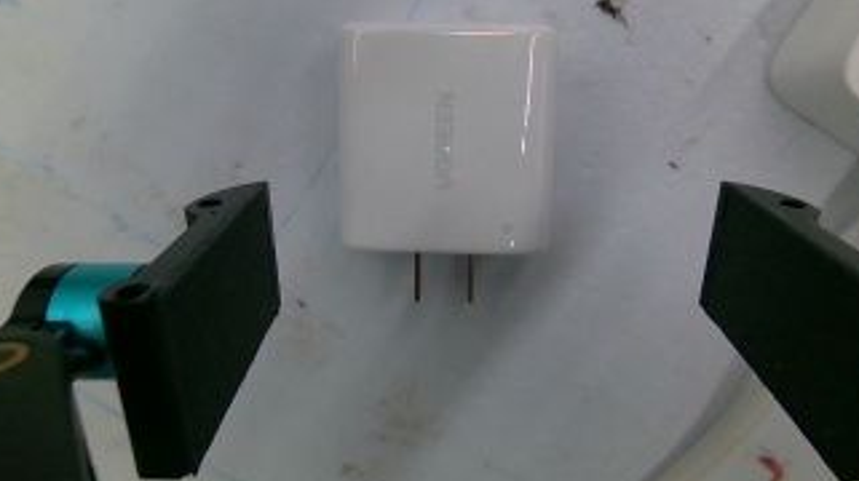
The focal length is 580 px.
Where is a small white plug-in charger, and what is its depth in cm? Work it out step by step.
Position in the image: (445, 84)
Endpoints: (448, 28), (448, 252)
Size in the image = 252 - 28 = 224 px
Real size ≈ 4.7 cm
Depth = focal length * real size / size in the image = 580 * 4.7 / 224 = 12.2 cm
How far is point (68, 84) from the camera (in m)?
0.15
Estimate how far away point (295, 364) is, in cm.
16.3
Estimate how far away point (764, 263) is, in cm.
9.1
